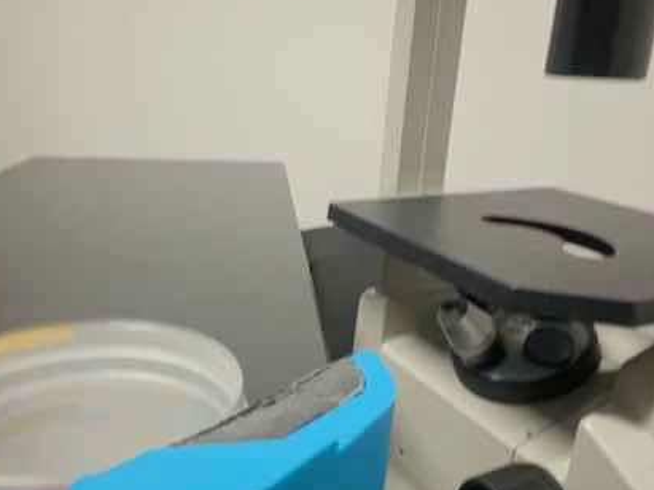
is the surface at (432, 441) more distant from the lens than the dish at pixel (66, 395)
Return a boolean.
True

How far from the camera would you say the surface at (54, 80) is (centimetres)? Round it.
Somewhere near 109cm.

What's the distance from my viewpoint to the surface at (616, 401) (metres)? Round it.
Roughly 0.31m from the viewpoint.

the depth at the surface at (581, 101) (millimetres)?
Roughly 1126mm.

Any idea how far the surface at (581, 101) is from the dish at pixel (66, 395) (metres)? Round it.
Around 1.06m, point to point.

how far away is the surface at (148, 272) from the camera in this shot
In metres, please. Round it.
I'd say 0.35m.

